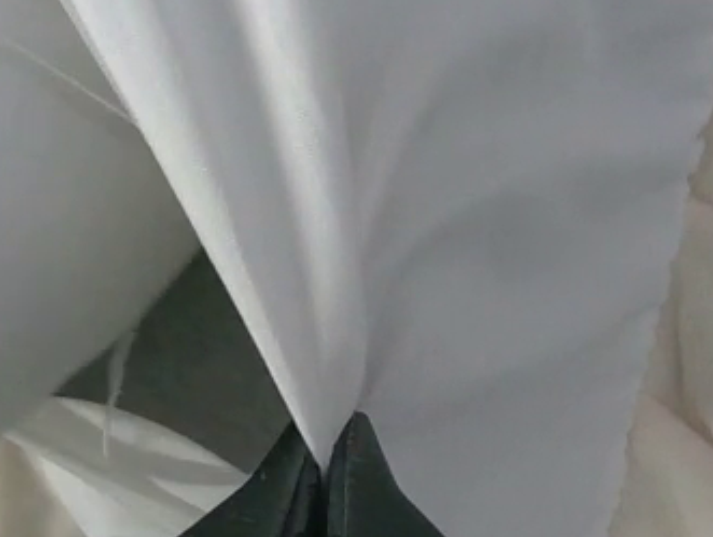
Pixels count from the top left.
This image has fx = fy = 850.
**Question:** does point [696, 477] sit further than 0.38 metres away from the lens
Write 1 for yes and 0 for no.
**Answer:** 0

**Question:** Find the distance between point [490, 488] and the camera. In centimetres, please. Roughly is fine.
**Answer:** That's 19 centimetres.

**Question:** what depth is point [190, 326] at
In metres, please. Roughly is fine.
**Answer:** Roughly 0.29 metres.

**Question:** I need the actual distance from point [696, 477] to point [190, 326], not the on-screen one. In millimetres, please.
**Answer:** About 170 millimetres.

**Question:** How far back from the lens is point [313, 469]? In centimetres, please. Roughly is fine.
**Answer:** About 11 centimetres from the camera.

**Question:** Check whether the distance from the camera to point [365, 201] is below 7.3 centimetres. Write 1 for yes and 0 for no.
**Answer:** 0

